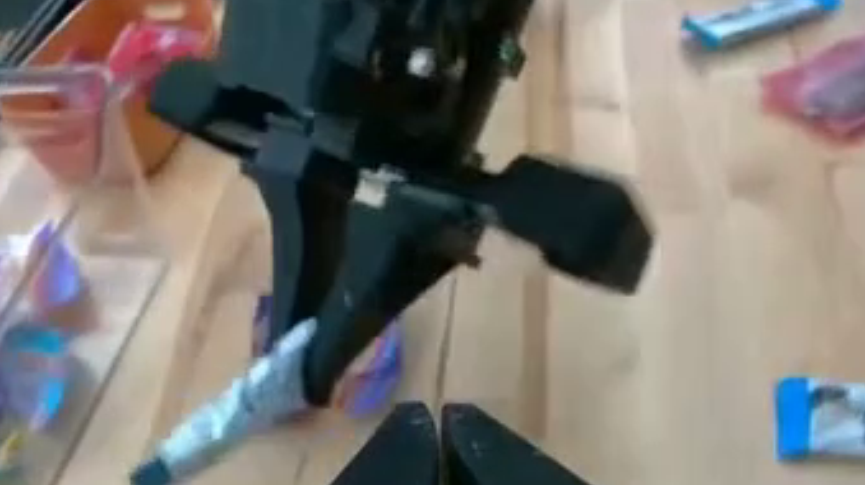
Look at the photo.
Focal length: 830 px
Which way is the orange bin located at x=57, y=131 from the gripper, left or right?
left
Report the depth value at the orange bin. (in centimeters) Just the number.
49.2
